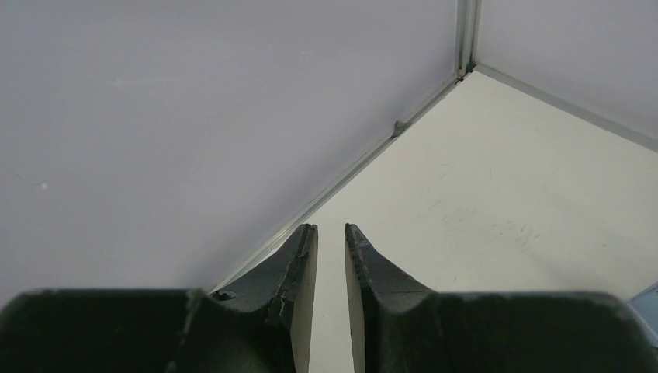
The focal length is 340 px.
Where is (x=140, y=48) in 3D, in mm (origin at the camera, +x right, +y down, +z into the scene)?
(-218, -136, 343)

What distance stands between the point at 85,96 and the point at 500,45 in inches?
26.17

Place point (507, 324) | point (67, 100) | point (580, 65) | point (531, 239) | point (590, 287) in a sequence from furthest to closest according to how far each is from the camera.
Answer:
point (580, 65) → point (531, 239) → point (590, 287) → point (67, 100) → point (507, 324)

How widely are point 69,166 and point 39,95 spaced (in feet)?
0.285

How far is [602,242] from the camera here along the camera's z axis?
0.453m

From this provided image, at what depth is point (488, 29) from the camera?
622 mm

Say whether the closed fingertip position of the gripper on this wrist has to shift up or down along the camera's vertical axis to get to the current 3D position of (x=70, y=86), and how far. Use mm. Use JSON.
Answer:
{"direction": "up", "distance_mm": 109}

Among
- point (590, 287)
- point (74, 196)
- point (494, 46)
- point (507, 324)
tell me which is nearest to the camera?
point (507, 324)

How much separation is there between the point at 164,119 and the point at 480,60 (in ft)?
2.015

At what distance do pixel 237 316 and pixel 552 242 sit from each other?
1.793 feet

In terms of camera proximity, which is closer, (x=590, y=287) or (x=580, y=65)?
(x=590, y=287)

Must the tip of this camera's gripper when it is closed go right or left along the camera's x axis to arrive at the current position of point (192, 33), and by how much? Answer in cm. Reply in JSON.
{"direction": "left", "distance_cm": 17.1}

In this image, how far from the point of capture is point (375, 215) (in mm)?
577

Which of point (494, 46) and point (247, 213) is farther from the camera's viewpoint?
point (494, 46)

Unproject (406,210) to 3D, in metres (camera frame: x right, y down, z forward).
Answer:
(0.112, 0.058, 0.565)

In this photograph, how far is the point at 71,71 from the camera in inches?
12.47

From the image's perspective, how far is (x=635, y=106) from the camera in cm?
50.3

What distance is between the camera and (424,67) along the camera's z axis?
660 mm

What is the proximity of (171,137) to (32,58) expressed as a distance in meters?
0.153

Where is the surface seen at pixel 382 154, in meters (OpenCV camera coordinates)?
(0.078, -0.046, 0.645)

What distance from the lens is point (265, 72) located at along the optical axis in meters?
0.453

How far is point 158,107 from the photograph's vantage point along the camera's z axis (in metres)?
0.390

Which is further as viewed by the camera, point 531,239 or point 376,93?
point 376,93

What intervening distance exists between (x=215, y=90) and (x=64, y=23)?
0.161 metres

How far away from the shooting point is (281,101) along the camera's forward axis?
0.497m

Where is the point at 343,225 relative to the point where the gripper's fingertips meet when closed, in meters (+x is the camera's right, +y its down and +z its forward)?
(0.003, 0.068, 0.433)

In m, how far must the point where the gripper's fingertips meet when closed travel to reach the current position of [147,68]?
0.332
